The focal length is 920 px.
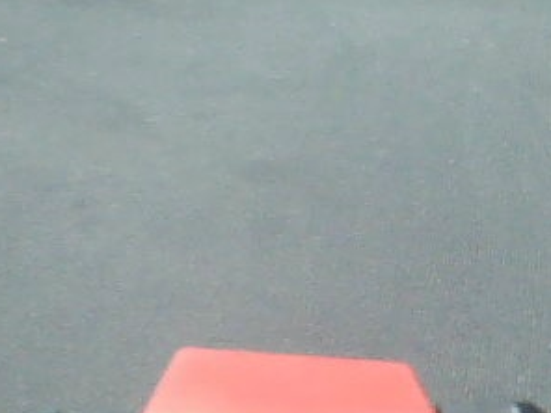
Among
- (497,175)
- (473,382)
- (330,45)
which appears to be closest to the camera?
(473,382)

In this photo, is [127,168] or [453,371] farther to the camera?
[127,168]

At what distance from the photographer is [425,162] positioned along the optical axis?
24.99 inches

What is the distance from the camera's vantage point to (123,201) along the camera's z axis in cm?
61.2

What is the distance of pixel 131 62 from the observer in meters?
0.796

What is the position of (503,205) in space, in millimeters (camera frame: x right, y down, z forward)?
(145, -1, 587)

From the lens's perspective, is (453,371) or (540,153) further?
(540,153)

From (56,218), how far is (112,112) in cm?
14.7

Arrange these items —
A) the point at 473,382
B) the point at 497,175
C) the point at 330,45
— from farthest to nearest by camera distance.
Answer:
1. the point at 330,45
2. the point at 497,175
3. the point at 473,382

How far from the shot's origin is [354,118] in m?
0.693

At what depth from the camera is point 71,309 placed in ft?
1.698

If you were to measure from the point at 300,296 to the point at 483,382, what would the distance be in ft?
0.379

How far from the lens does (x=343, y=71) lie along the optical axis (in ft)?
2.503

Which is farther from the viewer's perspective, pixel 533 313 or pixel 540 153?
pixel 540 153

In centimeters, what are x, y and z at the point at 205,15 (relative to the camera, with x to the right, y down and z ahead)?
(-6.6, -18.1, 87.4)

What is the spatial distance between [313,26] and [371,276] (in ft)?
1.217

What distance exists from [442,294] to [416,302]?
0.016 m

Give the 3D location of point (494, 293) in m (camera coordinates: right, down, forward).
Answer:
(0.122, 0.048, 0.514)

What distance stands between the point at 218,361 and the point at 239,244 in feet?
1.467

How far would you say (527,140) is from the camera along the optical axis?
653 mm

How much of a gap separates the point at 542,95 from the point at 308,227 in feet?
0.804

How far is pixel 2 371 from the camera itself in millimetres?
478

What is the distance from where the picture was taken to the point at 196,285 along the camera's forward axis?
534 mm
